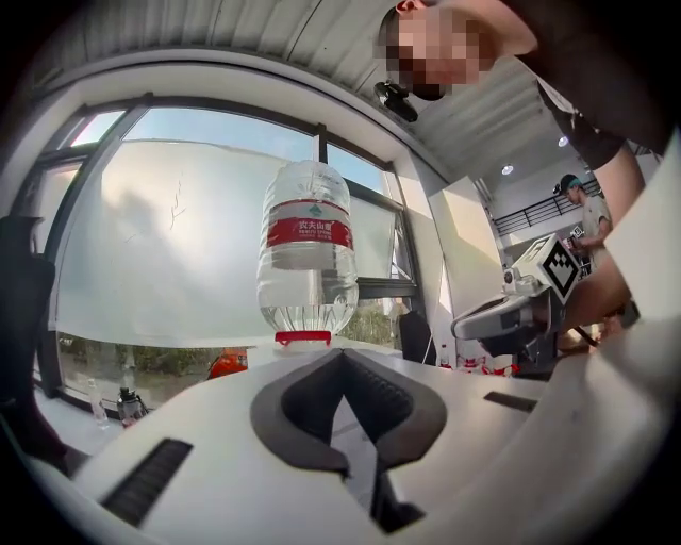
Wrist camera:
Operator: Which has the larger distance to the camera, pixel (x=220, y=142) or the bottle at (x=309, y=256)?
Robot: Pixel (x=220, y=142)
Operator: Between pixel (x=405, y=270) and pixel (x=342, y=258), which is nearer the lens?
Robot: Pixel (x=342, y=258)
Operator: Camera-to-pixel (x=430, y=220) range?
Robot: Approx. 127.0 cm
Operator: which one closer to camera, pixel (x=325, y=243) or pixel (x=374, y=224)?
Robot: Pixel (x=325, y=243)
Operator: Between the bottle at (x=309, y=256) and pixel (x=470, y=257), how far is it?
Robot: Approx. 122.3 cm
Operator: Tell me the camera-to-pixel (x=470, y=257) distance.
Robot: Approx. 97.9 cm
